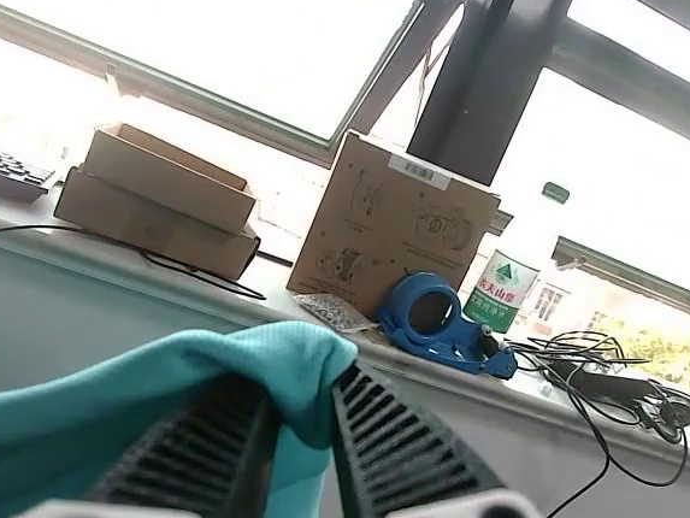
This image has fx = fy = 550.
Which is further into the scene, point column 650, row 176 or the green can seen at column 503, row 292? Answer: point column 650, row 176
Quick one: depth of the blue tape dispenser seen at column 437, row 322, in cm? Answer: 67.3 centimetres
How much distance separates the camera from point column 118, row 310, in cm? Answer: 54.6 centimetres
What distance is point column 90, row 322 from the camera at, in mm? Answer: 544 millimetres
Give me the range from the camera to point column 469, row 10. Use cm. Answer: 72.6 centimetres
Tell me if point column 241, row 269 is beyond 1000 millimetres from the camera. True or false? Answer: false
